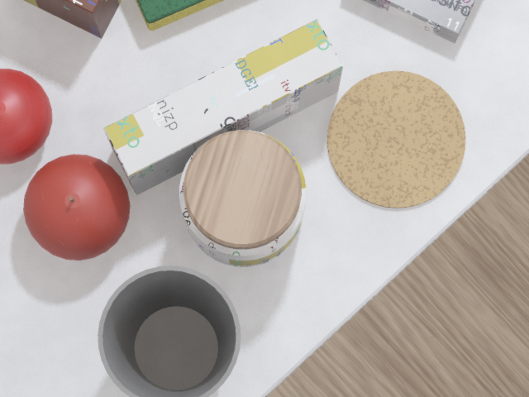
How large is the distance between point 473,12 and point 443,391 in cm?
70.9

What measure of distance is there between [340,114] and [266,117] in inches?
2.60

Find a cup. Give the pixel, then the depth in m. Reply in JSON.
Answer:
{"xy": [169, 334], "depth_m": 1.382}

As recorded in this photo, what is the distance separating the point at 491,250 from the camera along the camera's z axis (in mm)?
2068

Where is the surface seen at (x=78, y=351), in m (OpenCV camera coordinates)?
(-0.126, 0.103, 1.385)

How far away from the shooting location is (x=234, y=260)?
53.24 inches

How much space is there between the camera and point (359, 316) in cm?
205.9

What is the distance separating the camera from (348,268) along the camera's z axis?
1.393m

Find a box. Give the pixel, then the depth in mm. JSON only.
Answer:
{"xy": [226, 104], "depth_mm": 1320}

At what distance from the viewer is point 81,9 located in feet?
4.409

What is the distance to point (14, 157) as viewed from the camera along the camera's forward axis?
136.4 centimetres

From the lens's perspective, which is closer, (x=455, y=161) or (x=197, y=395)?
(x=197, y=395)

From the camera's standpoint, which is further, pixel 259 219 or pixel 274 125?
pixel 274 125

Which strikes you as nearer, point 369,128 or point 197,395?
point 197,395

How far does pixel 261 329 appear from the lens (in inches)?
54.60

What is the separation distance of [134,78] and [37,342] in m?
0.192

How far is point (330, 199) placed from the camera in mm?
1399

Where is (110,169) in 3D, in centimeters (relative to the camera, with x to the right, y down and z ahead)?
(-10.2, -1.9, 135.6)

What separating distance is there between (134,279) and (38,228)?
96mm
